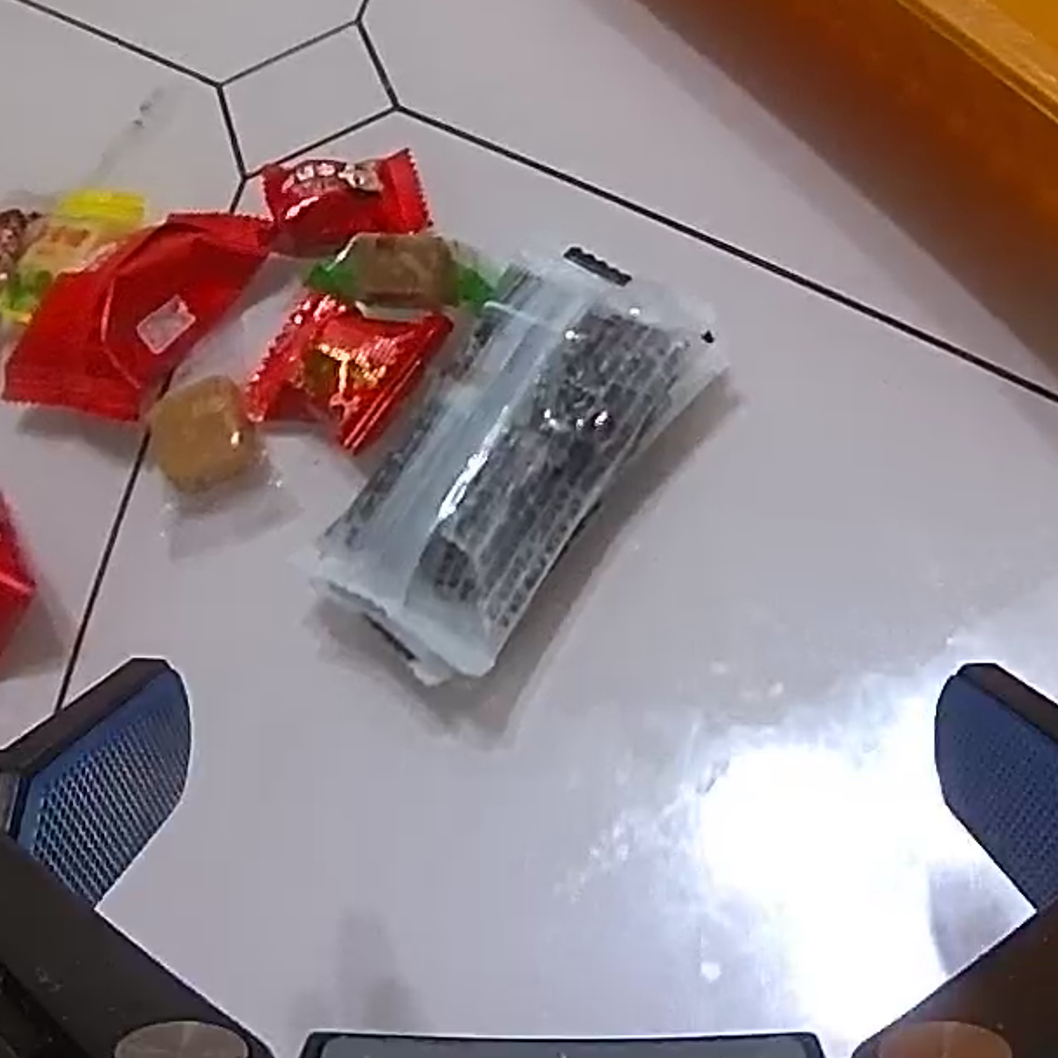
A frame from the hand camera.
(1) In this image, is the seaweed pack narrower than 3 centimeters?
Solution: No.
